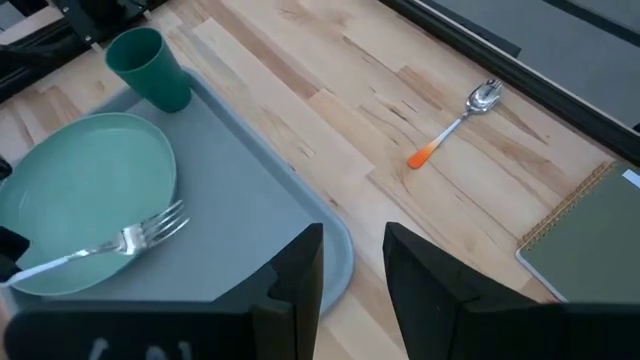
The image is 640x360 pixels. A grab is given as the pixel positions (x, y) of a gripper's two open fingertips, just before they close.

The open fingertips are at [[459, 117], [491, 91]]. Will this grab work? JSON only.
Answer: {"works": false, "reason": "finger_hits_object"}

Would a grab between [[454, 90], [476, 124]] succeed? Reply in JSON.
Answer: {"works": false, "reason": "slips"}

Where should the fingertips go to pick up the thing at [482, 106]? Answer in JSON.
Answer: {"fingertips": [[470, 87], [498, 113]]}

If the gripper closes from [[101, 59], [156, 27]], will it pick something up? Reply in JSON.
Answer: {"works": false, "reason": "misses"}

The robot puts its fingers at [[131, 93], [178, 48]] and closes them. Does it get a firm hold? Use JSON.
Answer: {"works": true}

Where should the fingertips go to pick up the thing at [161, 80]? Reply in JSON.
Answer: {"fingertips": [[118, 83], [175, 47]]}

